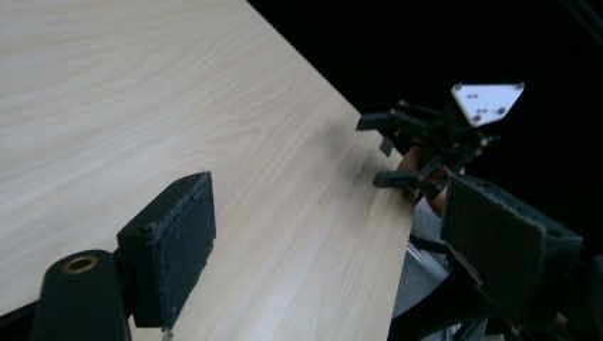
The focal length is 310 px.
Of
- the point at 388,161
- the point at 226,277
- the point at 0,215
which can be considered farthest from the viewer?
the point at 388,161

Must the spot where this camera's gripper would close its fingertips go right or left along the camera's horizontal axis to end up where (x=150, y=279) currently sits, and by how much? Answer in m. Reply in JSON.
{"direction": "left", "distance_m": 0.041}

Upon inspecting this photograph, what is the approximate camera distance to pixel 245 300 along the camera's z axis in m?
0.243

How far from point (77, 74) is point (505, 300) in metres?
0.335

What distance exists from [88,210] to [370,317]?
0.864ft

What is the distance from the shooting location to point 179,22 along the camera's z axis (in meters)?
0.401

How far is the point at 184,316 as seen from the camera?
212mm

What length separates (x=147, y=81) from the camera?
0.311 metres

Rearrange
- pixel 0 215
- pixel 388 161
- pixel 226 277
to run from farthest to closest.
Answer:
pixel 388 161
pixel 226 277
pixel 0 215

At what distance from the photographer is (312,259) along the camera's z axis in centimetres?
30.5

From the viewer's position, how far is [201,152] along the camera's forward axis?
0.300 meters

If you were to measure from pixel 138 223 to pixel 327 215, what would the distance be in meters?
0.298

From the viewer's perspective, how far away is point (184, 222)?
75 millimetres

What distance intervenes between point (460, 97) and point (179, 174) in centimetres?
31.2

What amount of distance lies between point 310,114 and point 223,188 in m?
0.210

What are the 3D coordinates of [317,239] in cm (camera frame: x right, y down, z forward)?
(1.7, 7.2, 32.3)

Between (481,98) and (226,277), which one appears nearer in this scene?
(226,277)

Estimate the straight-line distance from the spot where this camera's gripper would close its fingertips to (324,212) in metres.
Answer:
0.244

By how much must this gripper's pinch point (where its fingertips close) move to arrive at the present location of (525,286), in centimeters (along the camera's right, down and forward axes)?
(3.9, 1.8, -4.6)

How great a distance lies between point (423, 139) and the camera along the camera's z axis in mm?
388

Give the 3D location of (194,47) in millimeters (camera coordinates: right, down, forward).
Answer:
(-136, -156, 388)

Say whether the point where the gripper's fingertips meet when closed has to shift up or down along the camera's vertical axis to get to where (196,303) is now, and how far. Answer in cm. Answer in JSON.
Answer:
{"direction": "down", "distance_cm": 8.8}

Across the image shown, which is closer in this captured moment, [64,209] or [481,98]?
[64,209]

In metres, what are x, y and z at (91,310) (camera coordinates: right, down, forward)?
(-0.034, 0.023, 0.050)

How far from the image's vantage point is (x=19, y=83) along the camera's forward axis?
237 mm

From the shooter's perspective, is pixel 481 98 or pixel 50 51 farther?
pixel 481 98

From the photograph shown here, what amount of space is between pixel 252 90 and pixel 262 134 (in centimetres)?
7.7
